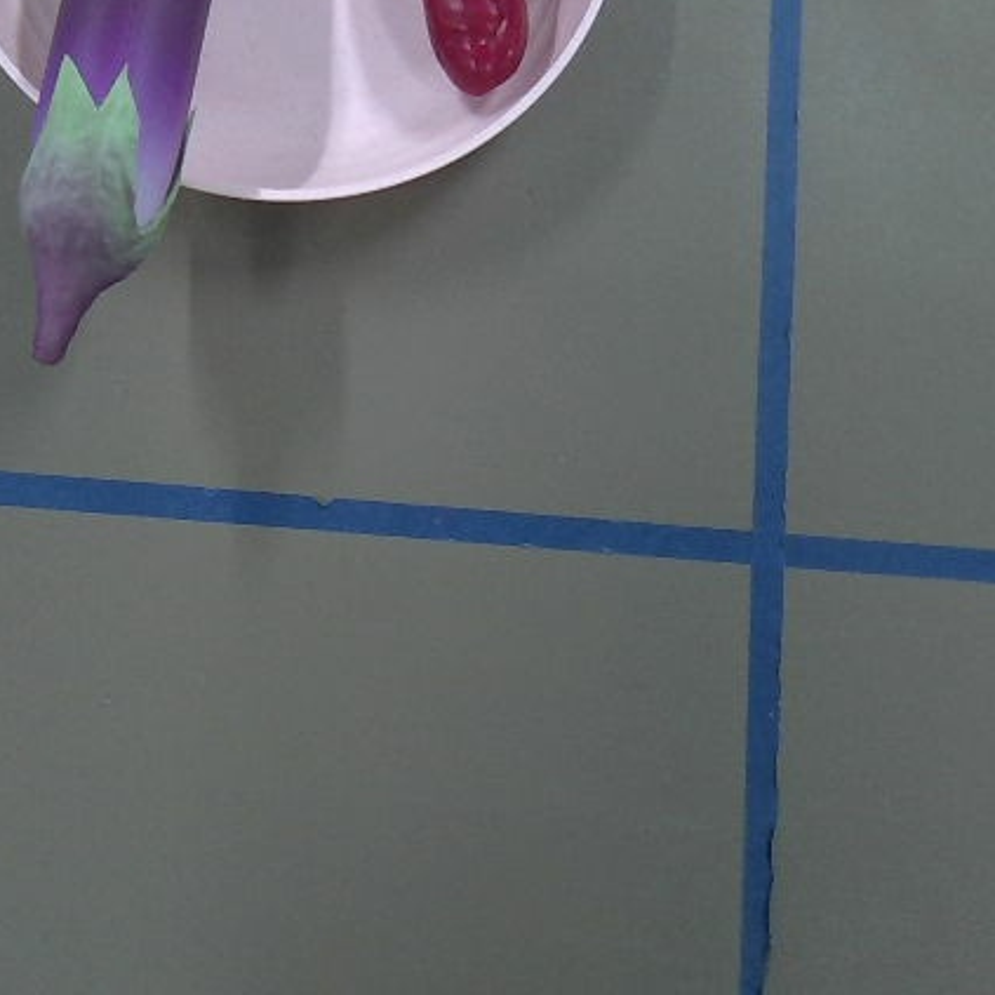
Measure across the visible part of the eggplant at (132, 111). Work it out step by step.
Actual size: about 3.6 cm
Opposite edges: (41, 94), (189, 123)
Apparent size = sqrt((189 - 41)^2 + (123 - 94)^2) = 151 px
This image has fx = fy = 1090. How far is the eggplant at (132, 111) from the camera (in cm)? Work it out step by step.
Distance from the camera = focal length * actual size / apparent size = 1090 * 3.6 / 151 = 26.0 cm
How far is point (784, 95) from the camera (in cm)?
34.4
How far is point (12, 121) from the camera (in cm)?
32.9
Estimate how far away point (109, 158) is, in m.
0.258
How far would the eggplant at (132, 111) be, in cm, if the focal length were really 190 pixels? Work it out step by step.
Distance from the camera = focal length * actual size / apparent size = 190 * 3.6 / 151 = 4.5 cm
